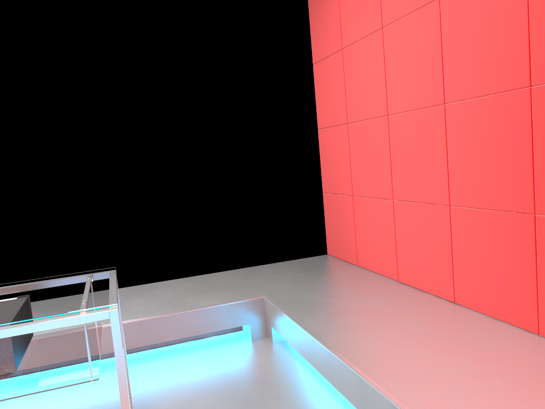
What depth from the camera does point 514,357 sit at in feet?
5.76

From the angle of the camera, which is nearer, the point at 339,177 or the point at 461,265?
the point at 461,265

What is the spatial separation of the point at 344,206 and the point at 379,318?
4.17ft

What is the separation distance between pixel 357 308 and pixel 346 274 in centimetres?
70

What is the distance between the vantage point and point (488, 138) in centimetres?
206

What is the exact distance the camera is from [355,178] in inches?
127

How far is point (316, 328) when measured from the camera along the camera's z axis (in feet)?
7.30

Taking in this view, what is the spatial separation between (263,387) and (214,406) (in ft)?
0.82

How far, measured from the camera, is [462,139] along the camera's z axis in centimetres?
221

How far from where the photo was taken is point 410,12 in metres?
2.47

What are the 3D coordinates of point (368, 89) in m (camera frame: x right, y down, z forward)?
(0.60, -0.72, 2.95)

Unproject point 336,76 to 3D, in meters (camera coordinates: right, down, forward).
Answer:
(0.45, -0.90, 3.32)

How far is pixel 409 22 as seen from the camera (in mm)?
2488

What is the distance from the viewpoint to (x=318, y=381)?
2.23 metres

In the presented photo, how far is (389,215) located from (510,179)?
38.0 inches

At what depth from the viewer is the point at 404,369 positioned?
1.74 metres

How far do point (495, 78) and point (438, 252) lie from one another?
0.93m

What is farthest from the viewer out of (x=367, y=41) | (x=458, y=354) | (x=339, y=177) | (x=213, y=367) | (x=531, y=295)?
(x=339, y=177)

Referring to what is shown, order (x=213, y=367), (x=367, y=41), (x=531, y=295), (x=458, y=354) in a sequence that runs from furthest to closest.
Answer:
(x=367, y=41) > (x=213, y=367) > (x=531, y=295) > (x=458, y=354)

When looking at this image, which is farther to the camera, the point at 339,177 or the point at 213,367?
the point at 339,177

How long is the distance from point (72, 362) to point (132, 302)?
1.46m

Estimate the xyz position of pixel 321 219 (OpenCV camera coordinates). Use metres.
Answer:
(0.39, 0.12, 3.77)
